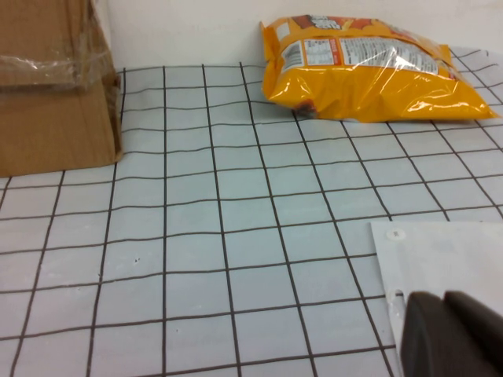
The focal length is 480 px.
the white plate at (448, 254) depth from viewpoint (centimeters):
40
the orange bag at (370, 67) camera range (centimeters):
50
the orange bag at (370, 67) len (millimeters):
221
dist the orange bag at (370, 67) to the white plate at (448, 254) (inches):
9
